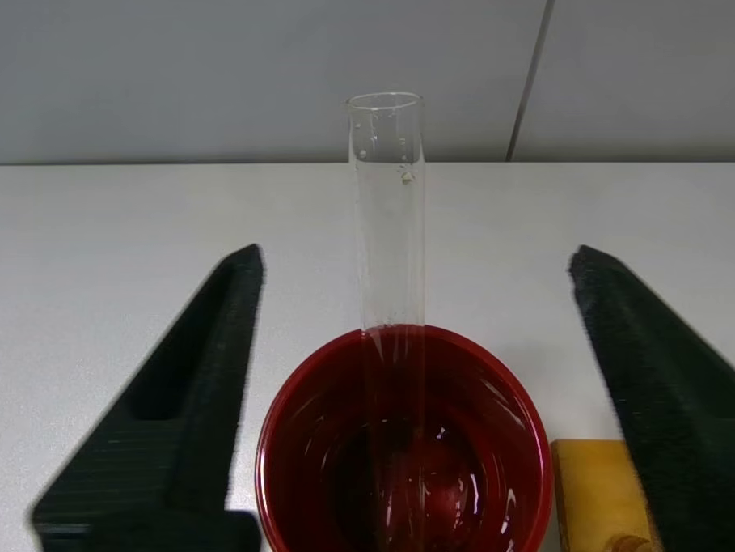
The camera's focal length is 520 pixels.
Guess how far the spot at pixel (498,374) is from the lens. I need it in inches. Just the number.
6.0
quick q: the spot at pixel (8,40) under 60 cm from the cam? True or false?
True
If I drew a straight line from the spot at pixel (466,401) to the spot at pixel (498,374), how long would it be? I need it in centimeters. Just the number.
3.6
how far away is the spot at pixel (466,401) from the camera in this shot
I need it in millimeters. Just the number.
185
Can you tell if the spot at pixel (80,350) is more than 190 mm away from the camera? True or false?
True
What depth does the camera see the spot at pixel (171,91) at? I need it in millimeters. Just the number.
269
